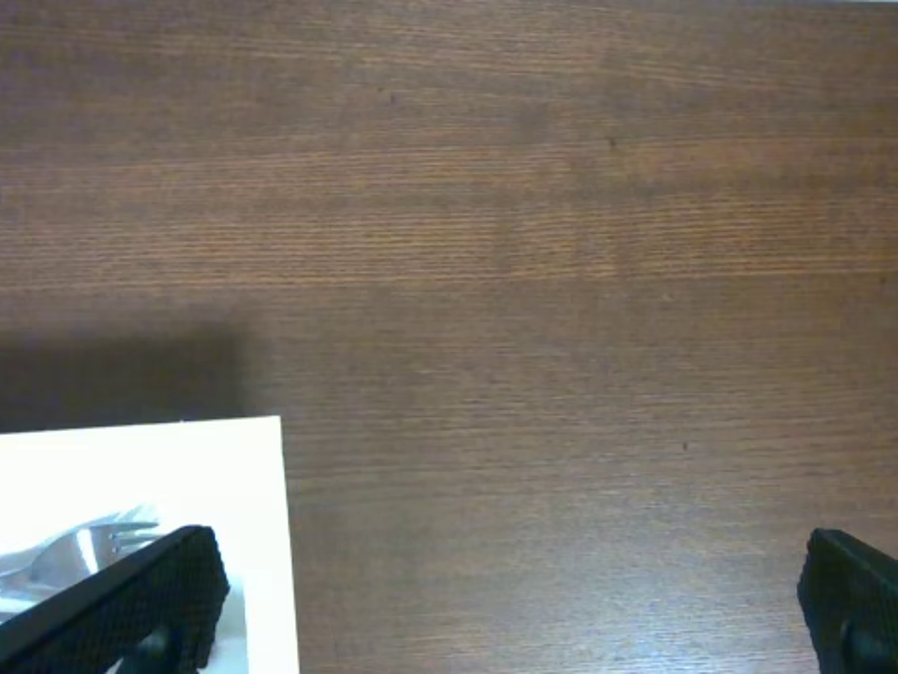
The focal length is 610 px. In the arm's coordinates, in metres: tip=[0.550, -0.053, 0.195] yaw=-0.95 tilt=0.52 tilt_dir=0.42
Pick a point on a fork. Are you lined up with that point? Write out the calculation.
Fork: pixel (30, 573)
Going straight down, the gripper lands at: (460, 439)
Offset right in the image ~ -0.190 m
Offset up in the image ~ -0.058 m
Image right, in the arm's axes = (cos(yaw), sin(yaw)) = (cos(-0.95), sin(-0.95)) = (0.582, -0.813)
Image up, in the arm's axes = (-sin(yaw), cos(yaw)) = (0.813, 0.582)
Move = offset right * image right + offset up * image up = -0.190 * (0.582, -0.813) + (-0.058) * (0.813, 0.582) = (-0.158, 0.121) m
New position = tip + move = (0.550, -0.053) + (-0.158, 0.121) = (0.392, 0.068) m
Length of the move = sqrt((-0.158)**2 + 0.121**2) = 0.199 m
Lined up (within 0.02 m)? 0.199 >= 0.02, so no
